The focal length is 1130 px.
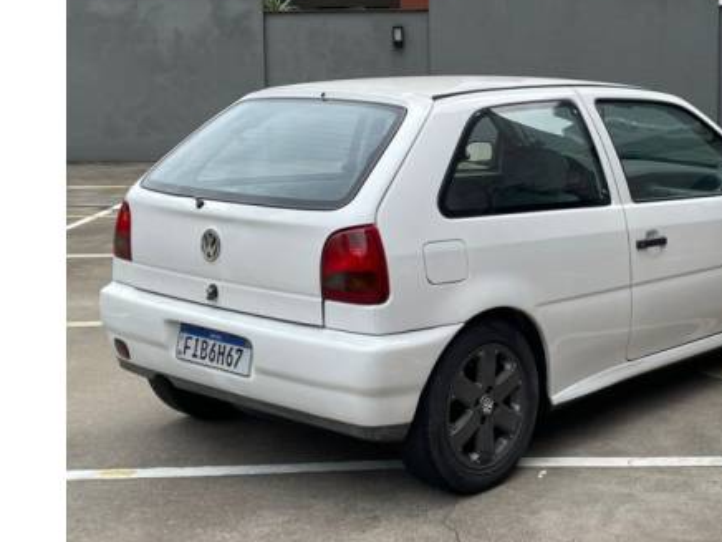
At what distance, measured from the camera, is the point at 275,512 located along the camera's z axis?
4.43 m

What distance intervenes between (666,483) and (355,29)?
14.4 meters

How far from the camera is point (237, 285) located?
443cm

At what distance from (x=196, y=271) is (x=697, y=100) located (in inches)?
566

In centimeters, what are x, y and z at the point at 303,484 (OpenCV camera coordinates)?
(-22, 86, 471)

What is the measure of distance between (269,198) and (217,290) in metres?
0.42

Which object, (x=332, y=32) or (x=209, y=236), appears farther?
(x=332, y=32)

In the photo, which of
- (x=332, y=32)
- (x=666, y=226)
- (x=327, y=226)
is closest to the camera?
(x=327, y=226)

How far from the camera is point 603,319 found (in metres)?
4.83

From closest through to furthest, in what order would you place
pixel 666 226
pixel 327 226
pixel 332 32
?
pixel 327 226 < pixel 666 226 < pixel 332 32

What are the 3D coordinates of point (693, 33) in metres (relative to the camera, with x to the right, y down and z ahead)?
(5.27, -3.75, 17.31)

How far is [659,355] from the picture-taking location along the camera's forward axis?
521 cm

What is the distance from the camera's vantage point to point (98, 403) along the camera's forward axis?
19.4ft

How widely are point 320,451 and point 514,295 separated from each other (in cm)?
123

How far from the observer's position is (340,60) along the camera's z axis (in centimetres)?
1814

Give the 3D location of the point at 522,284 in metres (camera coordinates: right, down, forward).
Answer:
(0.64, 0.05, 4.46)

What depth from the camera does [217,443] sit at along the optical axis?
207 inches

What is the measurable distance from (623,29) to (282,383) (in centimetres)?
1459

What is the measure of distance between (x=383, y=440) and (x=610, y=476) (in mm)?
1046

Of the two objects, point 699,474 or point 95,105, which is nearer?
point 699,474

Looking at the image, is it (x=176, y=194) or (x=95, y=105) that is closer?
(x=176, y=194)

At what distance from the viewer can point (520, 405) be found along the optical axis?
4.59m

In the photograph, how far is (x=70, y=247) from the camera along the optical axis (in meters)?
10.5
